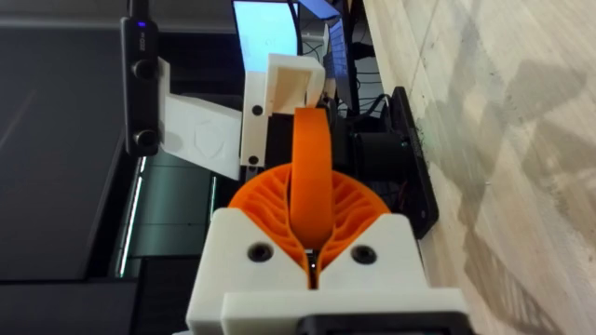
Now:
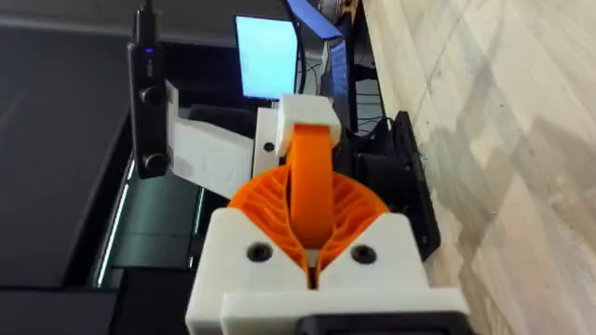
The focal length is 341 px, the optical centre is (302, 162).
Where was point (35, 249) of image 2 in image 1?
[57, 244]
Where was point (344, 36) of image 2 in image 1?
[340, 15]
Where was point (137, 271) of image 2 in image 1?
[154, 260]
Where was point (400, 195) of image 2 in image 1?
[399, 172]
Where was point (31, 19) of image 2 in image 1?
[32, 18]
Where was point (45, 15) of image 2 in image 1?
[45, 13]
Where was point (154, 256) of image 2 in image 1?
[171, 245]
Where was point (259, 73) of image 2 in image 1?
[260, 58]
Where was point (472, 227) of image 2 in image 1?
[469, 198]
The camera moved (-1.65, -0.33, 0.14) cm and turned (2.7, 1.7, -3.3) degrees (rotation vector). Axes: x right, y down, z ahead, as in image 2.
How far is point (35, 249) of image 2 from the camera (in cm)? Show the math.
In image 1: (57, 244)
Lens distortion: small
Without the rotation = (57, 244) rotated by (-2.7, -1.7, 3.3) degrees = (33, 248)
Disparity in x = 33 - 35 = -2 px, too small to triangulate
Depth ≈ 238.0 cm
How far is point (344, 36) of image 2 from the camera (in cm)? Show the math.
In image 1: (340, 15)
Lens distortion: small
Without the rotation = (340, 15) rotated by (-2.7, -1.7, 3.3) degrees = (337, 36)
Disparity in x = 337 - 344 = -7 px, too small to triangulate
Depth ≈ 89.8 cm
